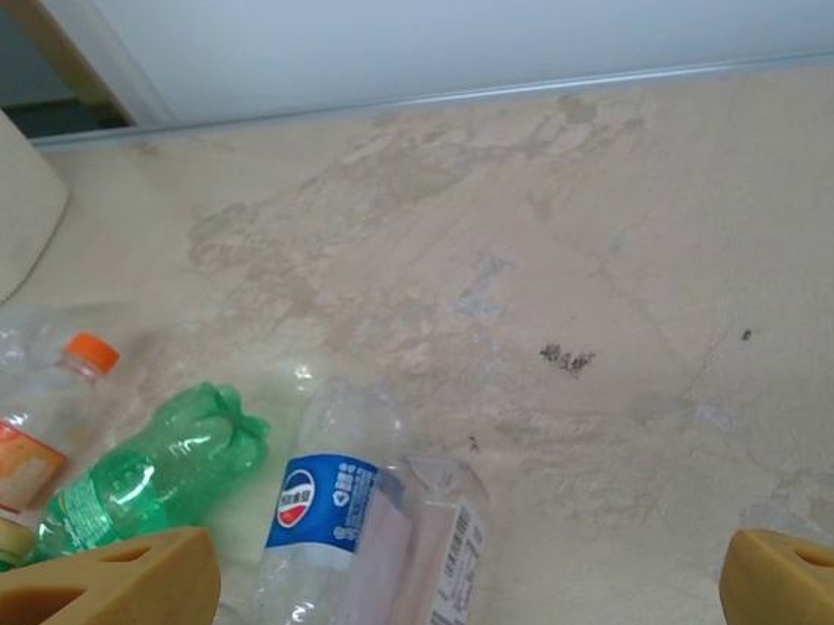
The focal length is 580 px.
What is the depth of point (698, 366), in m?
0.314
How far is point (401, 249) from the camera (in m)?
0.426
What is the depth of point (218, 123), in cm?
60.8
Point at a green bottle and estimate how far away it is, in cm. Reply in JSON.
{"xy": [199, 447], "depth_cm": 29.5}
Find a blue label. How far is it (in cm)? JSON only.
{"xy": [327, 489], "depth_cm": 26.2}
